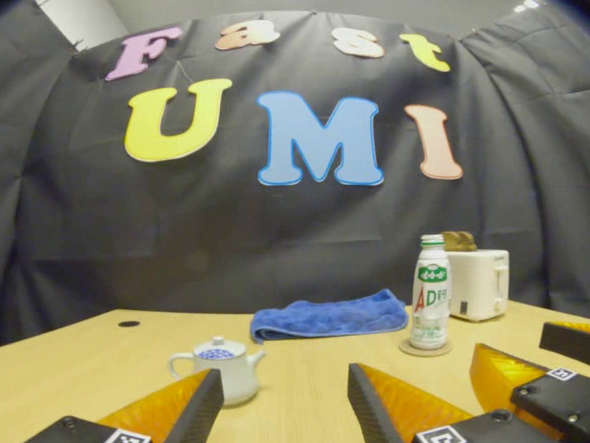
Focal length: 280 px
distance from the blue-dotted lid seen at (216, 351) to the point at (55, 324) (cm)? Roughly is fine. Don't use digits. eighty-one centimetres
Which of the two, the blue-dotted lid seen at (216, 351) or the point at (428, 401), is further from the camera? the blue-dotted lid seen at (216, 351)
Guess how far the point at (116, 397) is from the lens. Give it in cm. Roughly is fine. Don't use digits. twenty-two centimetres
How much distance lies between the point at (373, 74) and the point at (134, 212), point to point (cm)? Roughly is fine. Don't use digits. ninety centimetres
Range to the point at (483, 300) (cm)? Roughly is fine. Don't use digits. forty-seven centimetres
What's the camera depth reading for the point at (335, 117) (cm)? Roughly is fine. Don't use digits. seventy-seven centimetres
